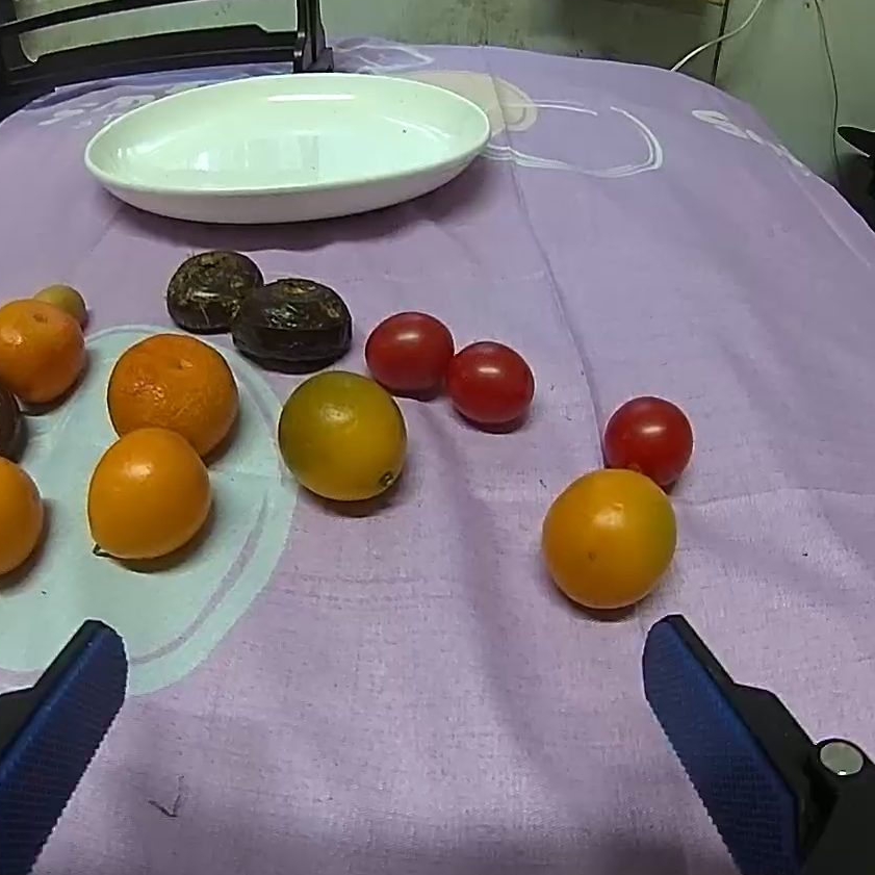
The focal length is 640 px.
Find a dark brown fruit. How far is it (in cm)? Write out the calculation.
Location: (293, 323)
Opposite edges: (233, 325), (352, 325)
Span in pixels = 352 − 233 = 119 px
Real span ≈ 4.5 cm
Distance from the camera = focal length × real span / span in pixels = 640 × 4.5 / 119 = 24.2 cm
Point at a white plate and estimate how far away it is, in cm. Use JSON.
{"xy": [311, 144], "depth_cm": 40.7}
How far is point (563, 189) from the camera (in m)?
0.358
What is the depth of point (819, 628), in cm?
15.5
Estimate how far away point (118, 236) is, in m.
0.320
